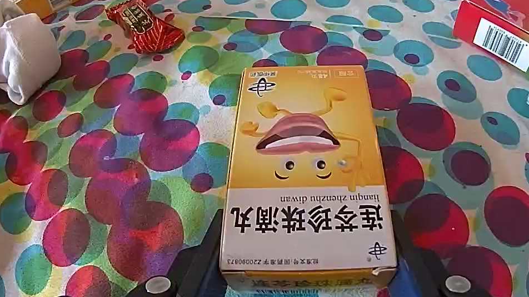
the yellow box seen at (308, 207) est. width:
50 millimetres
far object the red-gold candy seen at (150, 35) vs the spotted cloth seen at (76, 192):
the red-gold candy
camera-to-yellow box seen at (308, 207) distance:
100 millimetres
